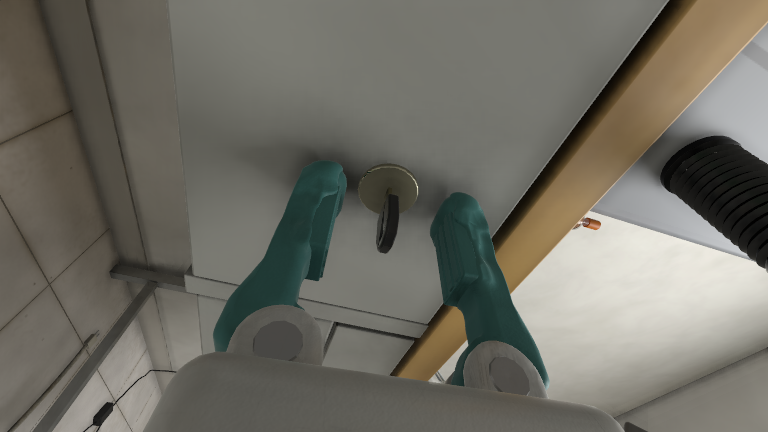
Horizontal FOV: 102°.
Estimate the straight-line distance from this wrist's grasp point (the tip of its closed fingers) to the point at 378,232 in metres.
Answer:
0.015

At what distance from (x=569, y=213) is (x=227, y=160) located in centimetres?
14.1

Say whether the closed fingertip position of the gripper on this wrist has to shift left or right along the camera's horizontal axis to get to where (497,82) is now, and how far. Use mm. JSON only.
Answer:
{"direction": "right", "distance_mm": 34}

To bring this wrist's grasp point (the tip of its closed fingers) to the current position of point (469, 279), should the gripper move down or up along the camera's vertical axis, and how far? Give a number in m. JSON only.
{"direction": "down", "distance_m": 0.024}

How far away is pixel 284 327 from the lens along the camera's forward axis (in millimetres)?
64

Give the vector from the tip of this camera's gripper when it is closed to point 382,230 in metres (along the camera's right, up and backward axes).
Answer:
(-0.003, -0.010, 0.015)

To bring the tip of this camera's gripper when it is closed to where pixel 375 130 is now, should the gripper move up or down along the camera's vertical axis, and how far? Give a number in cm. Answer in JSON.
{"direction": "up", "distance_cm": 2.6}

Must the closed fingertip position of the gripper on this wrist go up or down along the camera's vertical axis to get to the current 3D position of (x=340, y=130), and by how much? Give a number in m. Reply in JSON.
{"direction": "up", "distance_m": 0.026}

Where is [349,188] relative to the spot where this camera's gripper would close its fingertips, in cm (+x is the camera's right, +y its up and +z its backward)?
(-1.7, 0.6, -0.7)

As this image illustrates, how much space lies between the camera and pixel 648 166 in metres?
0.132

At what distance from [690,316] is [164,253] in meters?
1.975

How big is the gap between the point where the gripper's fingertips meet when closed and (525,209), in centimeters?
5.8

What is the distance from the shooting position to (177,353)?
1521mm

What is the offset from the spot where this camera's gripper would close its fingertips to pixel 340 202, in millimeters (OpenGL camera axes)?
(-18, 0, 9)

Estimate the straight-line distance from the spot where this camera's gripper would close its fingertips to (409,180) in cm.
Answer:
1.2

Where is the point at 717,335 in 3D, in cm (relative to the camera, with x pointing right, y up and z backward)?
(138.8, -49.7, -130.6)

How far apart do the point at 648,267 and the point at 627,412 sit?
1337mm

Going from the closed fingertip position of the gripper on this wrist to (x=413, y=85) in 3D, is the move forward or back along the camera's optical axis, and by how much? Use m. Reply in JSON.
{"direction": "back", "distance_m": 0.020}

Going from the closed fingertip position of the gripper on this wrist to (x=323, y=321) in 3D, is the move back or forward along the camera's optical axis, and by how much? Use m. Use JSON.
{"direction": "forward", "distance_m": 0.072}

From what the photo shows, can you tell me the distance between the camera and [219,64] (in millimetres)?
101
